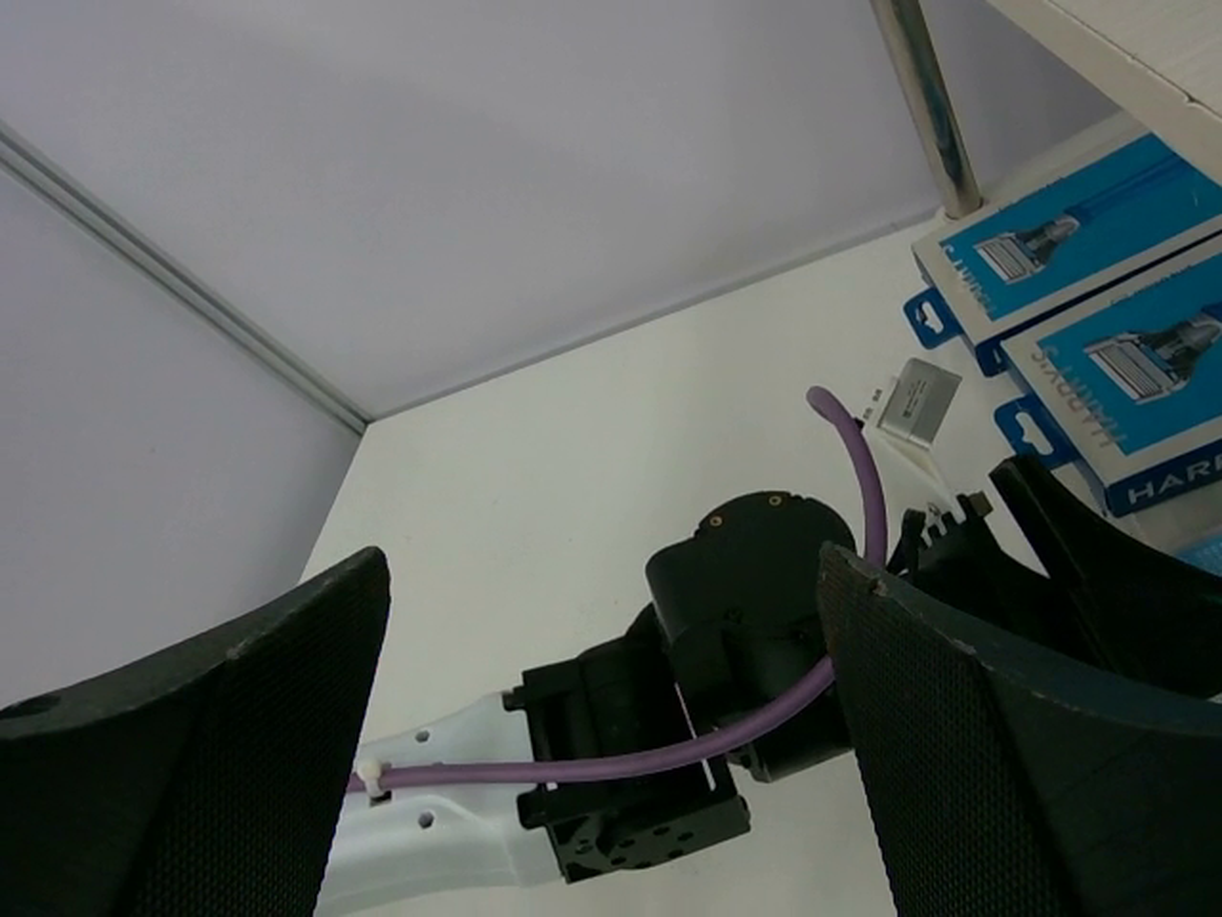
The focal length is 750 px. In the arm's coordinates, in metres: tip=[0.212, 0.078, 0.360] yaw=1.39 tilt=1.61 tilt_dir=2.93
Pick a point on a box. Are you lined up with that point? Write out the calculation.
Box: pixel (1121, 371)
Going straight down, the gripper lands at: (1003, 903)
Offset right in the picture ≈ 0.153 m
Offset up in the picture ≈ 0.202 m
Picture right, in the arm's axes = (cos(yaw), sin(yaw)) = (cos(1.39), sin(1.39)) = (0.180, 0.984)
Picture up, in the arm's axes = (-sin(yaw), cos(yaw)) = (-0.984, 0.180)
Move = offset right × picture right + offset up × picture up = 0.153 × (0.180, 0.984) + 0.202 × (-0.984, 0.180) = (-0.171, 0.187) m
Goal = tip + move = (0.212, 0.078) + (-0.171, 0.187) = (0.041, 0.265) m
Length of the move = √((-0.171)² + 0.187²) = 0.253 m
Lined up (within 0.02 m)? 0.253 ≥ 0.02, so no
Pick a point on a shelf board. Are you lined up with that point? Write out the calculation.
Shelf board: pixel (1152, 52)
Going straight down, the gripper lands at: (1003, 903)
Offset right in the picture ≈ 0.133 m
Offset up in the picture ≈ 0.076 m
Picture right, in the arm's axes = (cos(yaw), sin(yaw)) = (cos(1.39), sin(1.39)) = (0.180, 0.984)
Picture up, in the arm's axes = (-sin(yaw), cos(yaw)) = (-0.984, 0.180)
Move = offset right × picture right + offset up × picture up = 0.133 × (0.180, 0.984) + 0.076 × (-0.984, 0.180) = (-0.051, 0.145) m
Goal = tip + move = (0.212, 0.078) + (-0.051, 0.145) = (0.161, 0.223) m
Length of the move = √((-0.051)² + 0.145²) = 0.154 m
Lined up (within 0.02 m)? 0.154 ≥ 0.02, so no
